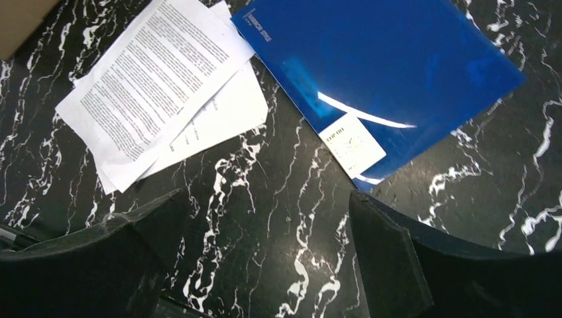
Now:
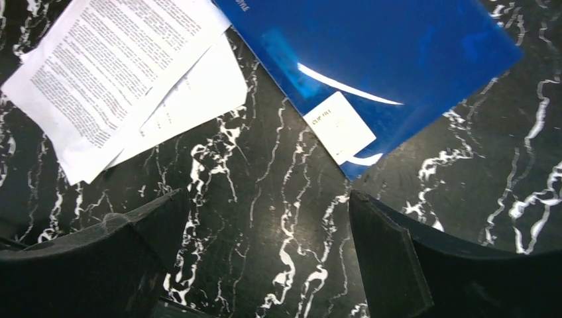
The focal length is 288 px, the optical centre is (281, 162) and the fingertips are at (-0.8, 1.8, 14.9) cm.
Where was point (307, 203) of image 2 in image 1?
[321, 216]
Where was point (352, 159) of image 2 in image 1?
[364, 174]
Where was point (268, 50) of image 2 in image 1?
[288, 75]
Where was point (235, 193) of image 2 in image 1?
[254, 205]
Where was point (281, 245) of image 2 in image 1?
[296, 255]
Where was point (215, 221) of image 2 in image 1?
[234, 231]
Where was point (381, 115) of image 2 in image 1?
[391, 133]
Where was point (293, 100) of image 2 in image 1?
[309, 119]
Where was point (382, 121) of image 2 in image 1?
[392, 138]
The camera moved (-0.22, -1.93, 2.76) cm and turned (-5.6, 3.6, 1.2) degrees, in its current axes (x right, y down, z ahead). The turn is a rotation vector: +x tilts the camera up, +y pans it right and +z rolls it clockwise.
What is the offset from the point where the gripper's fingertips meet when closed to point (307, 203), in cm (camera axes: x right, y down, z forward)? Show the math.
Same point in image 1: (321, 216)
Lens distortion: small
Corrected for the turn = (321, 216) rotated by (5.6, -3.6, -1.2) degrees = (303, 186)
Disparity in y = 186 − 203 = -17 px
Pixels from centre = 186 − 162 = 24 px
Depth = (focal length × move down − pixels from centre × move ahead) ÷ disparity = (288 × (-1.93) − 24 × 2.76) ÷ (-17) = (-555.84 − 66.24) ÷ (-17) = -622.08 ÷ (-17) = 36.6 cm
Right of the camera = (x − centre x) × depth ÷ focal length = (307 − 281) × 36.6 ÷ 288 = 3.3 cm
Down from the camera = (y − centre y) × depth ÷ focal length = (203 − 162) × 36.6 ÷ 288 = 5.2 cm
From the fingertips = (right, down, depth) − fingertips = (3.3, 5.2, 36.6) − (-0.8, 1.8, 14.9) = (4.1, 3.4, 21.7) cm
Between the fingers? no
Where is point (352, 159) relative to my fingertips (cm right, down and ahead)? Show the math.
Same point in image 1: (364, 174)
Lens distortion: small
Corrected for the turn = (364, 174) rotated by (5.6, -3.6, -1.2) degrees = (345, 144)
Disparity in y = 144 − 159 = -15 px
Pixels from centre = 144 − 162 = -18 px
Depth = (focal length × move down − pixels from centre × move ahead) ÷ disparity = (288 × (-1.93) − (-18) × 2.76) ÷ (-15) = (-555.84 − (-49.68)) ÷ (-15) = -506.16 ÷ (-15) = 33.7 cm
Right of the camera ≈ 8.3 cm
Down from the camera ≈ -0.2 cm
From the fingertips = (right, down, depth) − fingertips = (8.3, -0.2, 33.7) − (-0.8, 1.8, 14.9) = (9.1, -2.0, 18.8) cm
Between the fingers? no
